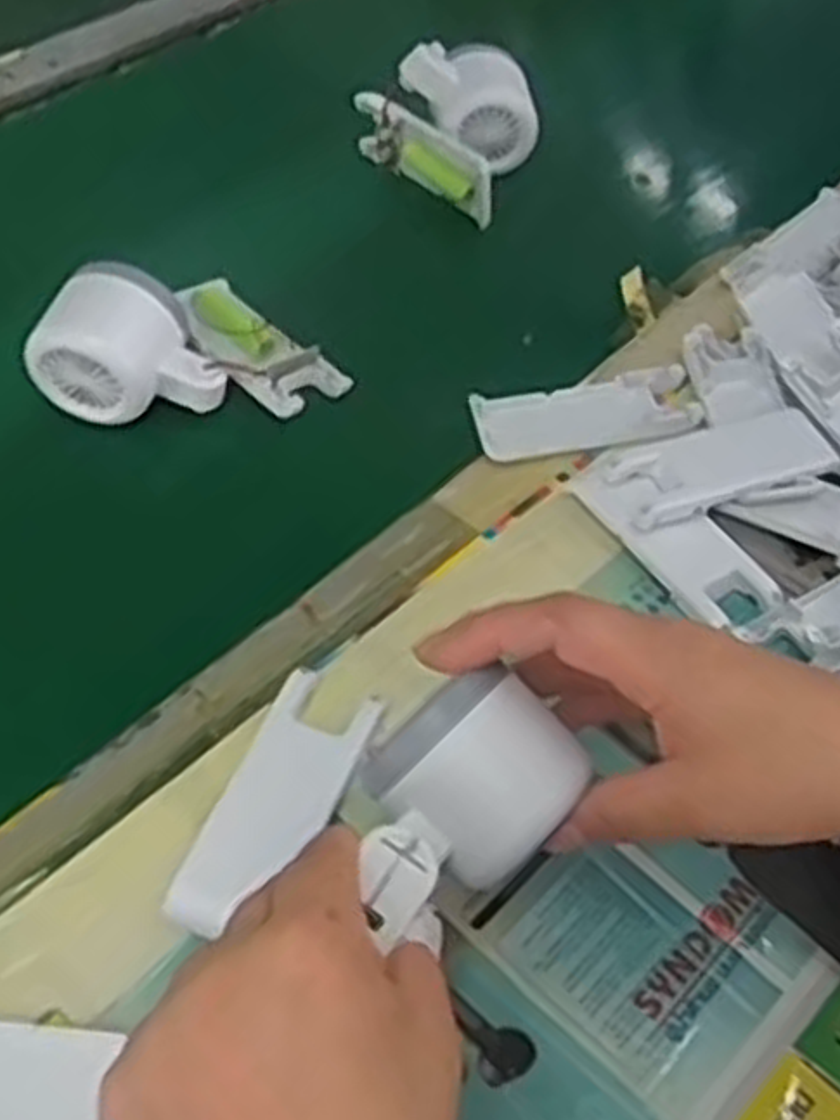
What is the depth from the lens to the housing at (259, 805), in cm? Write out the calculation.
Edges: (317, 672), (174, 923)
True size across the view ≈ 10.4 cm
Size in pixels = √((317 - 174)² + (923 - 672)²) = 289 px
Focal length ≈ 1220 px
Distance = focal length · true size / size in pixels = 1220 · 10.4 / 289 = 43.9 cm
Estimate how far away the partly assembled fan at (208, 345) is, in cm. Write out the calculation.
Edges: (29, 379), (351, 379)
True size across the view ≈ 15.1 cm
Size in pixels = 351 - 29 = 322 px
Distance = focal length · true size / size in pixels = 1220 · 15.1 / 322 = 57.2 cm
